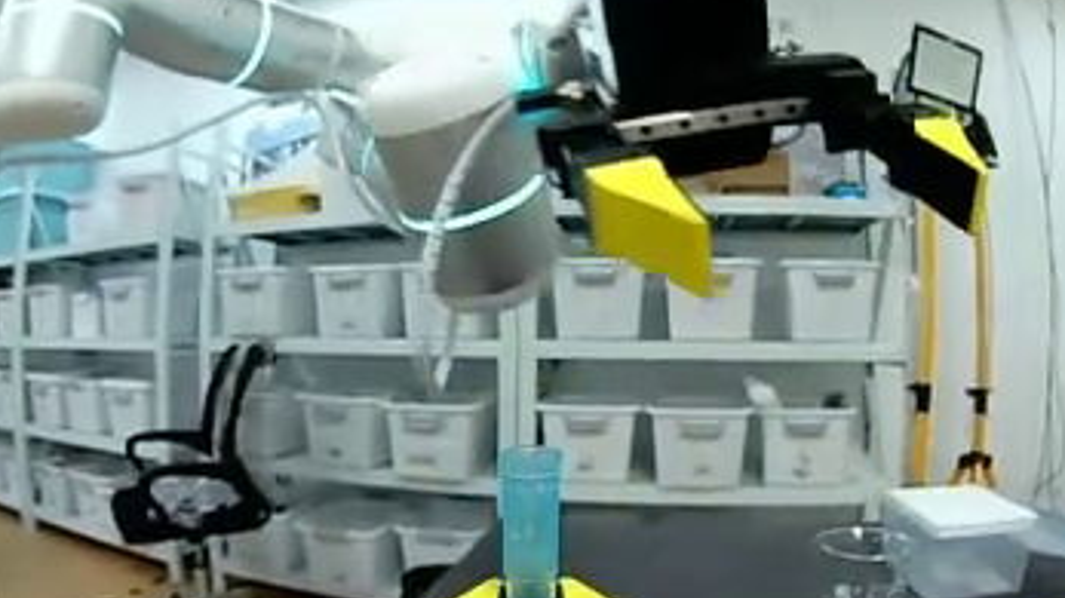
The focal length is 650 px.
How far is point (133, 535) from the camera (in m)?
1.51
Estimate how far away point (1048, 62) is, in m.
1.93
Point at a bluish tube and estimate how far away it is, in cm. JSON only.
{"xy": [526, 507], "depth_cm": 11.1}
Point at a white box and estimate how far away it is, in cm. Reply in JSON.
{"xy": [722, 317], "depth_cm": 177.7}
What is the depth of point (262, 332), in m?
2.06
